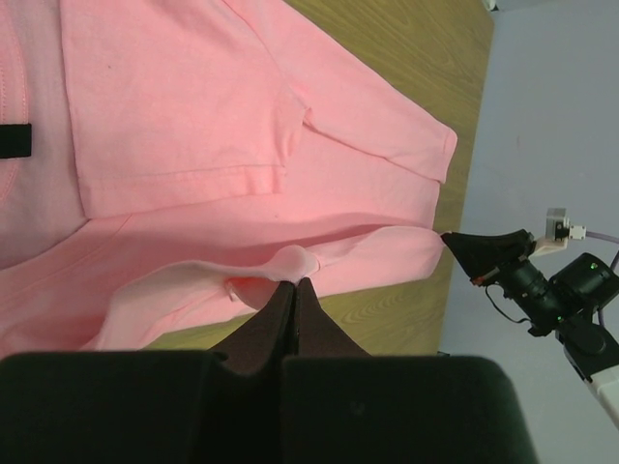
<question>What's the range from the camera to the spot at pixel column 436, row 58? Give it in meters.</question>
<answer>Looks like 0.561 meters.</answer>
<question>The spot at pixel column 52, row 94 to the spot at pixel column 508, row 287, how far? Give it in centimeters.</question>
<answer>Estimated: 59.2 centimeters.</answer>
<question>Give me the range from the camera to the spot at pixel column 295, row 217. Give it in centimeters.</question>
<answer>About 36.6 centimeters from the camera.</answer>
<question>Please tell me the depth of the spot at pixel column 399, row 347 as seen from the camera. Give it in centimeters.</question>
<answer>Roughly 65.5 centimeters from the viewpoint.</answer>
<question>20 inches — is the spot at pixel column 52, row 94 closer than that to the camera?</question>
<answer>Yes</answer>
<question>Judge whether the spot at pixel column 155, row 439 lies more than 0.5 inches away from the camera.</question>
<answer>Yes</answer>
